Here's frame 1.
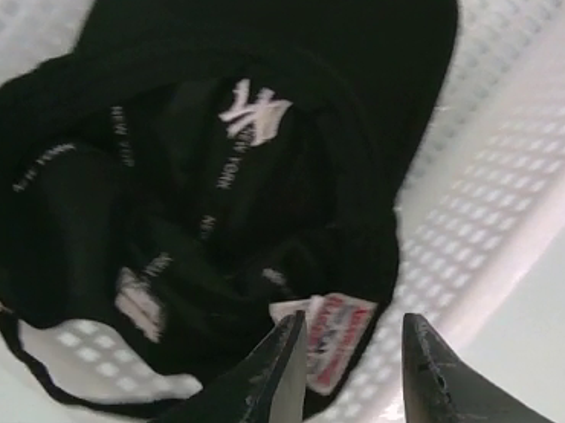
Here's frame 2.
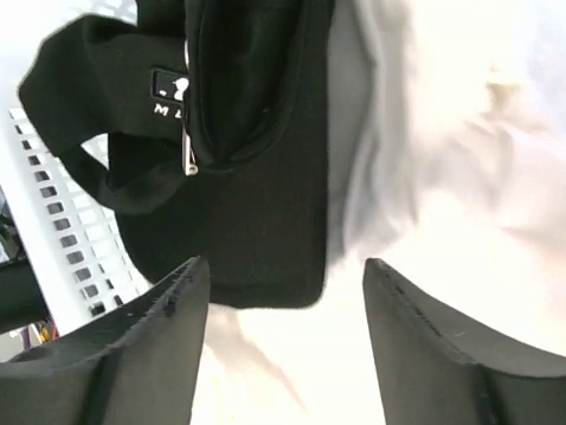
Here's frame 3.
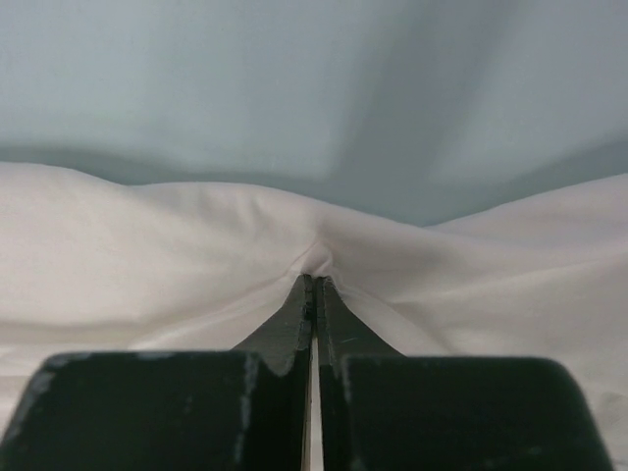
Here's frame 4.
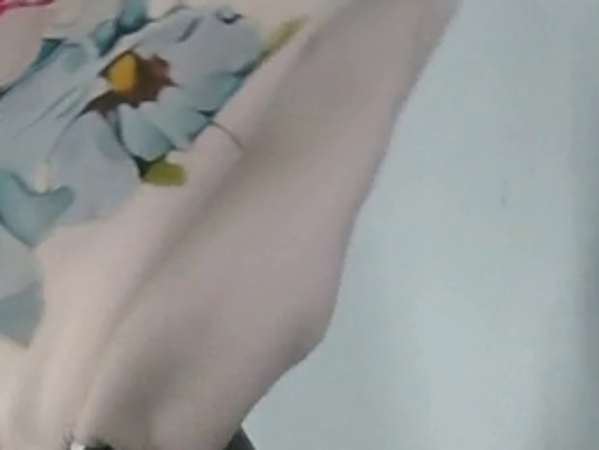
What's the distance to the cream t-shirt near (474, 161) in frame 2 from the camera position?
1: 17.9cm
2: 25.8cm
1

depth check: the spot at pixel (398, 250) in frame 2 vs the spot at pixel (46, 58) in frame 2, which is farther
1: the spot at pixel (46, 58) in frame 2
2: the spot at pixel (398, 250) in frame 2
1

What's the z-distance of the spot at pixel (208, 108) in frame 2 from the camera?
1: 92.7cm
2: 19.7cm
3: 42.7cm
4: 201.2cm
2

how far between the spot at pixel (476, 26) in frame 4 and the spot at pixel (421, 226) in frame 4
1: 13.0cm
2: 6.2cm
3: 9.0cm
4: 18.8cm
2

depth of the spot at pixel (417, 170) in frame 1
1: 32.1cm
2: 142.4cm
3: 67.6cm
1

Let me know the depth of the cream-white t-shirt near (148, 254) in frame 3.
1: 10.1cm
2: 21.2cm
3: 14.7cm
3

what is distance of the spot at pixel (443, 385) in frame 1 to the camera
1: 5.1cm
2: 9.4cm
2

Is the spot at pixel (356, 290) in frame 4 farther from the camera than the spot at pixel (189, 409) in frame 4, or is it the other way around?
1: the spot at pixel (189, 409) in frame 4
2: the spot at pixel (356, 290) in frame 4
2

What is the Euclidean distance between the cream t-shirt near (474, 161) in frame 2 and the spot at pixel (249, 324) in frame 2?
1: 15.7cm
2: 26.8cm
1

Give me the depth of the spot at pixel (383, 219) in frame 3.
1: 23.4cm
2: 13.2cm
2

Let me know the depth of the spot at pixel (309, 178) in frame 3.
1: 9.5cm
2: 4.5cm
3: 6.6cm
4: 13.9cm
4

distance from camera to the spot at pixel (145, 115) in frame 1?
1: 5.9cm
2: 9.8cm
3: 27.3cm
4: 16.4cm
3

